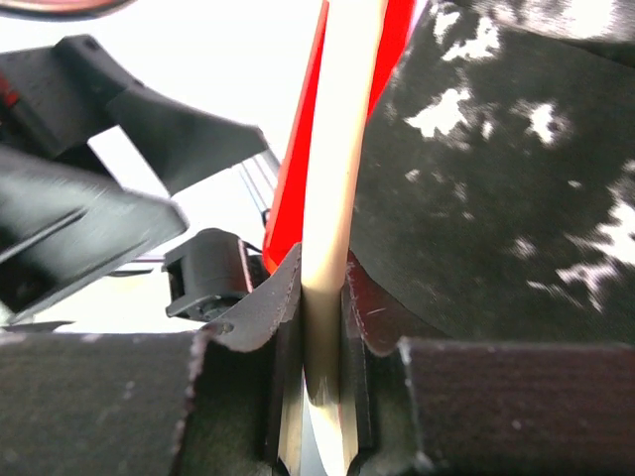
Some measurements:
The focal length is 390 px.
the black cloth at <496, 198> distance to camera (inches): 6.2
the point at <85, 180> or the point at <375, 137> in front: point at <85, 180>
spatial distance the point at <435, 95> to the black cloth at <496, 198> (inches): 2.0
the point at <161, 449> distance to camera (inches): 1.3
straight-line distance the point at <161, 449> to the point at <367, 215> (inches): 6.6
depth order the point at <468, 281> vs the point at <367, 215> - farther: point at <367, 215>
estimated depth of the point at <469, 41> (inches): 6.1
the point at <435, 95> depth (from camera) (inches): 6.5
